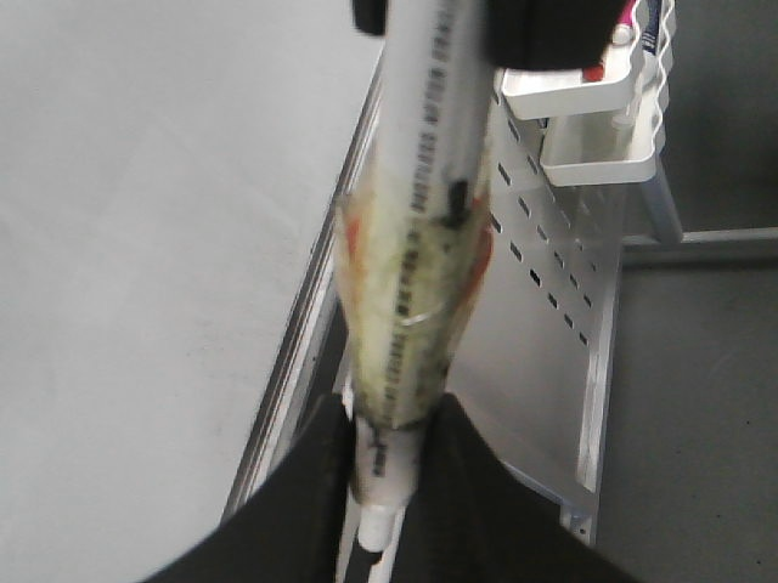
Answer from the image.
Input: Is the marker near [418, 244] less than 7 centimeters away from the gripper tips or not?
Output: Yes.
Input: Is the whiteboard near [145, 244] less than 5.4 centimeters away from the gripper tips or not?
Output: No.
